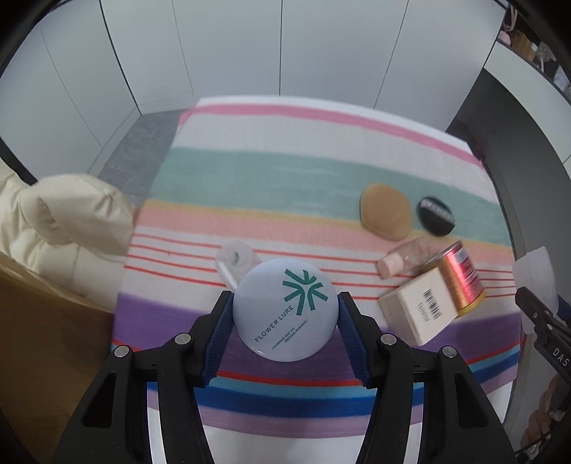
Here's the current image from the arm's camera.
Query: How long would a straight line from the surface at (200, 325) to the surface at (311, 59) be?
[a] 178.1 cm
[b] 60.0 cm
[c] 103.4 cm
Result: [c] 103.4 cm
Query: How long would a straight line from the surface at (304, 171) to the surface at (119, 194) be?
[a] 21.8 cm
[b] 33.0 cm
Result: [a] 21.8 cm
Query: How long would a straight line from the surface at (445, 331) to the surface at (140, 227) be?
[a] 63.6 cm
[b] 35.7 cm
Result: [b] 35.7 cm
Query: How much extra depth does the surface at (140, 227) have over the surface at (432, 349)?
[a] 2.2 cm
[b] 3.8 cm
Result: [b] 3.8 cm
Query: What depth would a depth sensor at the camera report for the surface at (311, 59)?
[a] 69.3 cm
[b] 32.0 cm
Result: [a] 69.3 cm
